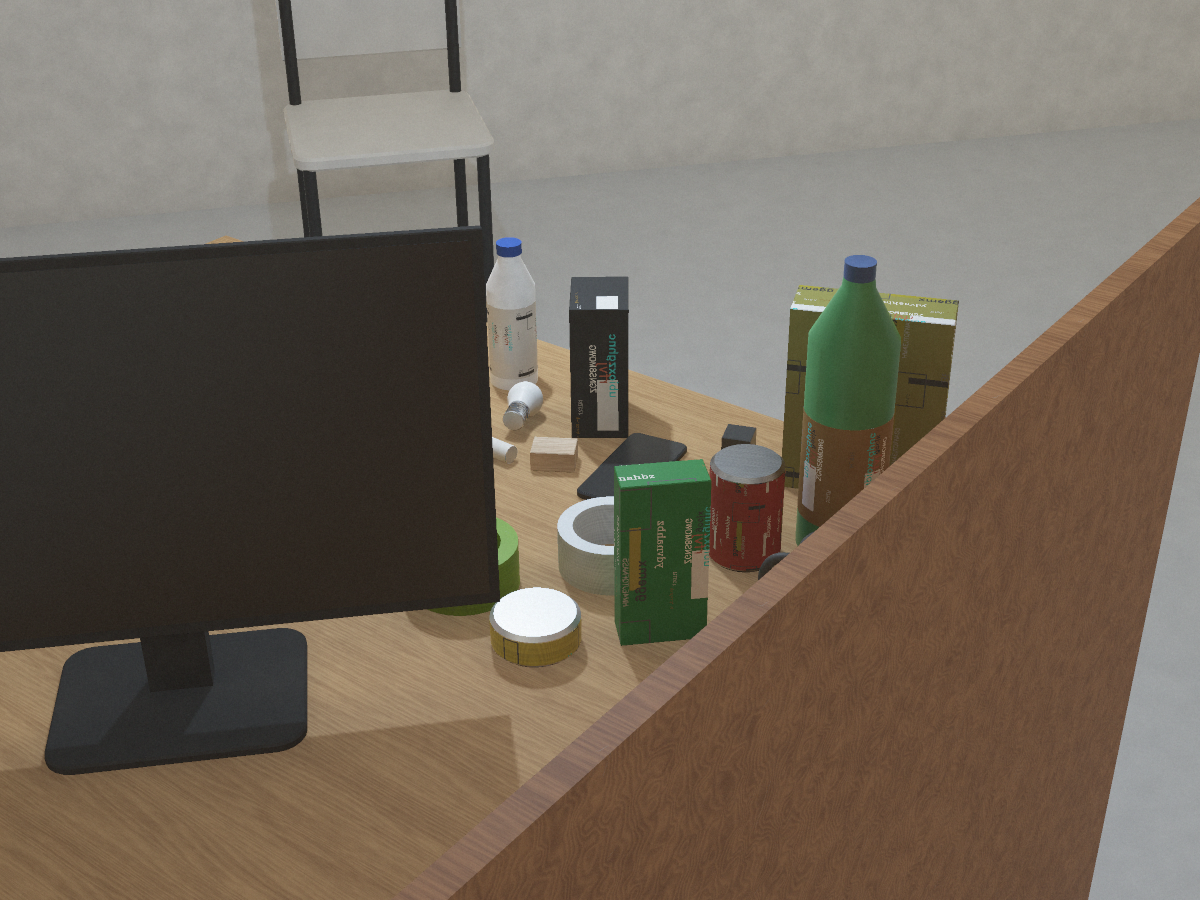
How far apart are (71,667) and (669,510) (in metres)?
0.56

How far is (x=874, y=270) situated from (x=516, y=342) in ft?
1.81

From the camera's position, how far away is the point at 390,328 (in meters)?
1.25

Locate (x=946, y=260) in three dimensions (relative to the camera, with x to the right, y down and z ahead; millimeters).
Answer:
(886, -485, 4027)

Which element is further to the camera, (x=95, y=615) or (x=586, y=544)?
(x=586, y=544)

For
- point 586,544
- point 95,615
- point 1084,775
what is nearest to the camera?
point 95,615

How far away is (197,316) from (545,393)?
28.64 inches

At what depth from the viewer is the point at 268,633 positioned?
4.839ft

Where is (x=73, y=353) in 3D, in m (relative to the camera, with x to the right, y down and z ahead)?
(-0.408, -0.075, 1.220)

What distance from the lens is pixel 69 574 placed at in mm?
1317

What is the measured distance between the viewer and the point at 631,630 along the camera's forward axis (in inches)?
57.56

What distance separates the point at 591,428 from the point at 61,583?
2.193ft

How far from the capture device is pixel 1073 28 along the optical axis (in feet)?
15.51

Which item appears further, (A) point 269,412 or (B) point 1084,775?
(B) point 1084,775

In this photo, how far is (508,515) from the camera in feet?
5.47

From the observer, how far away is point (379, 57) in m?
4.29

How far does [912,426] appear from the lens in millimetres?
1637

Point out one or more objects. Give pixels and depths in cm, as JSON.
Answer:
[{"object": "block", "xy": [554, 454], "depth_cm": 173.3}, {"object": "bulb", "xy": [522, 404], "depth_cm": 181.4}]
